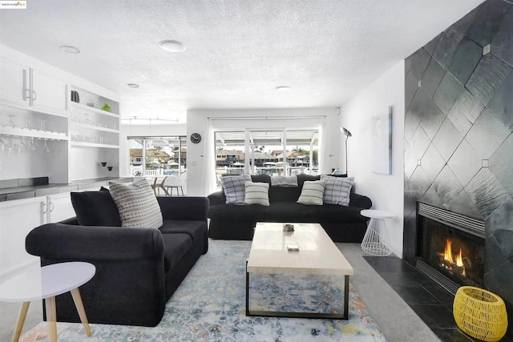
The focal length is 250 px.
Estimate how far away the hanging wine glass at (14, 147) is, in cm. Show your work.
Edge pixels: (14, 138), (14, 154)
Physical size ≈ 18.7 cm
Size in the image = 154 - 138 = 16 px
Depth = focal length × physical size / size in the image = 250 × 18.7 / 16 = 292.2 cm
